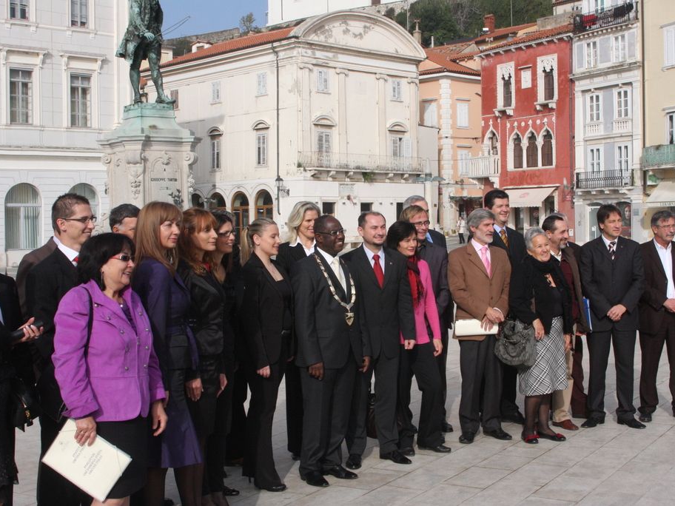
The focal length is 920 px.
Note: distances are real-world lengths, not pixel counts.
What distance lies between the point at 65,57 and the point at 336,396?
3059cm

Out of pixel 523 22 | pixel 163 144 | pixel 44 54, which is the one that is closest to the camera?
pixel 163 144

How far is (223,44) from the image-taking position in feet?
170

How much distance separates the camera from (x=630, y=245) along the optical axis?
8573 millimetres

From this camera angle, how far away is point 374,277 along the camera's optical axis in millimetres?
7239

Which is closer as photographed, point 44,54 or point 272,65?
point 44,54

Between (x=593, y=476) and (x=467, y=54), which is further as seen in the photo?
(x=467, y=54)

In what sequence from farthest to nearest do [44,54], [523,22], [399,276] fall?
[523,22] → [44,54] → [399,276]

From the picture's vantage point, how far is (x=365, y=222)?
740 cm

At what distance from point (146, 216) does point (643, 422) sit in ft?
17.6

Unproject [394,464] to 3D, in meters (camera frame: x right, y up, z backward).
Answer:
(0.45, -1.67, -7.25)

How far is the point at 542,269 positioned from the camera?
26.6 feet

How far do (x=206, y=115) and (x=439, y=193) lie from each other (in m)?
14.2

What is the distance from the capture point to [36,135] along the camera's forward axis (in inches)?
1337

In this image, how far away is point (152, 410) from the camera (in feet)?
16.4

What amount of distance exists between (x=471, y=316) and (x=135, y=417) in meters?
3.91

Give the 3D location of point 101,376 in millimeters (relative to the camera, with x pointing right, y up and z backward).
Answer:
(-1196, -627, -4669)

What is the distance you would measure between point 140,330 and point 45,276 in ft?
3.07

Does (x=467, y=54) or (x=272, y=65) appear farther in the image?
(x=467, y=54)

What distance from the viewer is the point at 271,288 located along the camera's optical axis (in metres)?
6.69

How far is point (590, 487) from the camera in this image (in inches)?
253

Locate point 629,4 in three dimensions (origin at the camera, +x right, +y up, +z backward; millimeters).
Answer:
(13916, 11835, -43657)

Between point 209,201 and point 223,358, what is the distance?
44248 millimetres
